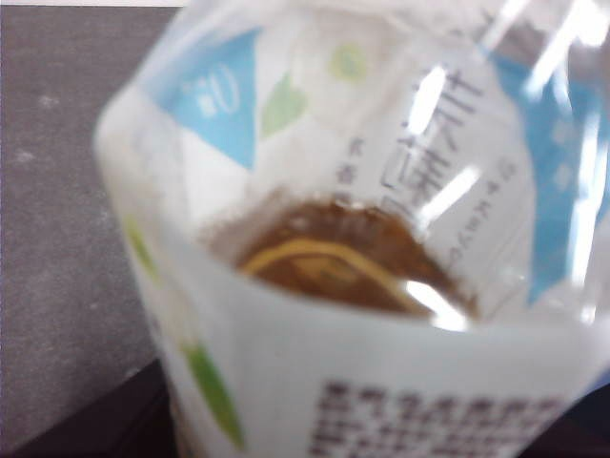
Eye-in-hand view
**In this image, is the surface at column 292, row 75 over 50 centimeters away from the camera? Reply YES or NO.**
NO

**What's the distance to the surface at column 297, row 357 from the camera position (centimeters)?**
I'd estimate 10.0 centimeters.

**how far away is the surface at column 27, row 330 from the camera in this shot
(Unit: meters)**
Estimated at 0.208 meters.

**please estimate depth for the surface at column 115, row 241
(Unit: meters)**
I'd estimate 0.255 meters.

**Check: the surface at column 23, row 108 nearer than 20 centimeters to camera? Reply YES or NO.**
NO

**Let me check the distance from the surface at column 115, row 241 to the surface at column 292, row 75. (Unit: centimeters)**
About 14.1 centimeters.

